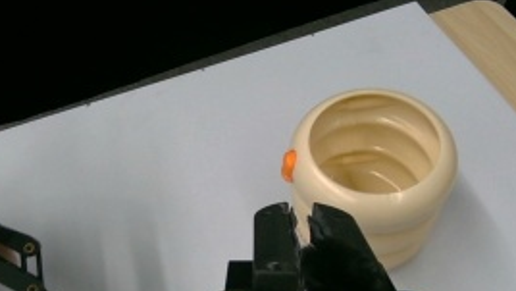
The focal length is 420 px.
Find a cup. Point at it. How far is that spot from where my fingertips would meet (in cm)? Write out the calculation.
Where the fingertips would meet: at (290, 230), depth ≈ 11.2 cm
Cup: at (370, 157), depth ≈ 32.8 cm
Forward = object depth - fingertip depth = 32.8 - 11.2 = 21.6 cm
Right of the fingertips ≈ 8.0 cm
Down from the fingertips ≈ -4.5 cm
Straight-line distance = sqrt(forward^2 + right^2 + down^2) = sqrt(21.6^2 + 8.0^2 + (-4.5)^2) = 23.5 cm
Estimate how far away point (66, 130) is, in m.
0.42
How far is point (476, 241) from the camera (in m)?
0.32
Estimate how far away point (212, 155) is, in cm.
39.0
